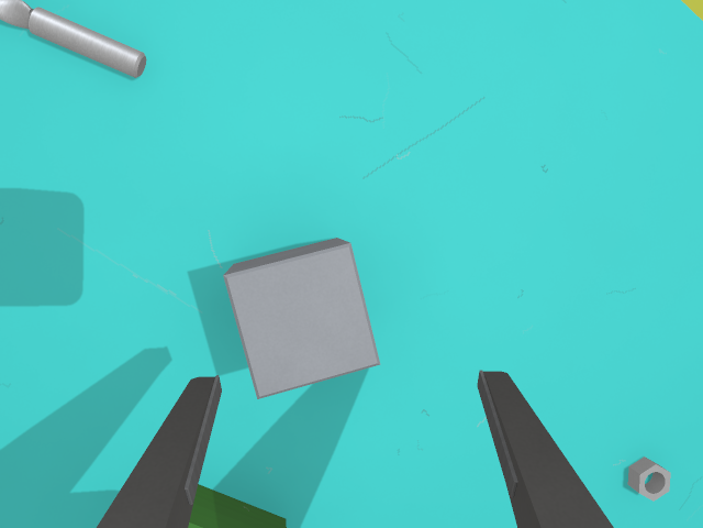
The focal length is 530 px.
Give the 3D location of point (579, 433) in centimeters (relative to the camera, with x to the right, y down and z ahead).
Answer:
(8.8, 6.5, 20.4)

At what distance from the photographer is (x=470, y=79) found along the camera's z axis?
0.185 m

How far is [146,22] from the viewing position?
0.169m

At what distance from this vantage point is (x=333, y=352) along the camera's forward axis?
0.150 meters

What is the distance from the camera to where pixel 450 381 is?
195 mm

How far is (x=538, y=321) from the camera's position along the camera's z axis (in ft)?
0.648

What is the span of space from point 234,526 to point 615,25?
0.217 m

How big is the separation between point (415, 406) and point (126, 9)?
6.50 inches

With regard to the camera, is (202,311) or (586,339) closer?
(202,311)

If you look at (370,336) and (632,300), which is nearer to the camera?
(370,336)

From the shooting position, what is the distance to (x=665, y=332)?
205 mm

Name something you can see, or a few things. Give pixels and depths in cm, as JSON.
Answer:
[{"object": "nut", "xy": [656, 482], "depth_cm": 20.7}, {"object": "cube", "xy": [301, 316], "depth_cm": 14.8}]

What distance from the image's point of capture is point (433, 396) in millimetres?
194

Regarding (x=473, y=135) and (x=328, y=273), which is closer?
(x=328, y=273)

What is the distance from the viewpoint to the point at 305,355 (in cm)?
14.9

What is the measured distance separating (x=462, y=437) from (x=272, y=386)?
0.085 m

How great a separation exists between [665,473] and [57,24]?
0.261 meters

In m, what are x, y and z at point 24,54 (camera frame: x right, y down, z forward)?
(-0.102, -0.065, 0.165)
